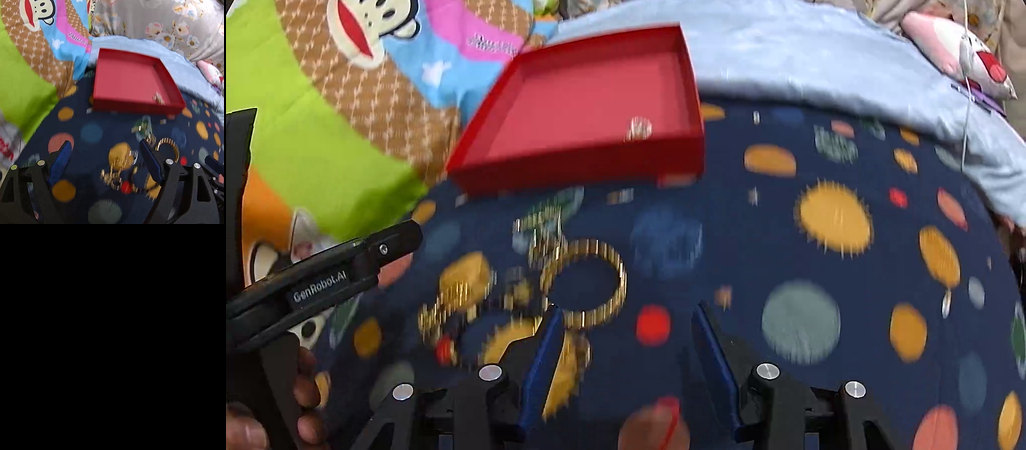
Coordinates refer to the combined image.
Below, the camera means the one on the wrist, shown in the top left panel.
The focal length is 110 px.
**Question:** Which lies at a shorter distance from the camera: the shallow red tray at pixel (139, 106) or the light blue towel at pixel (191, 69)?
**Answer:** The shallow red tray

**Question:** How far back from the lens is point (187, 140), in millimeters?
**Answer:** 215 millimeters

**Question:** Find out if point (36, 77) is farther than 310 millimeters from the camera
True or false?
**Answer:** False

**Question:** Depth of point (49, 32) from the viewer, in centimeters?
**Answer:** 25.3 centimeters

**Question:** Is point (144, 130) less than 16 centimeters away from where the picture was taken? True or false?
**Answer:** False

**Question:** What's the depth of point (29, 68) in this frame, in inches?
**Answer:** 6.8 inches

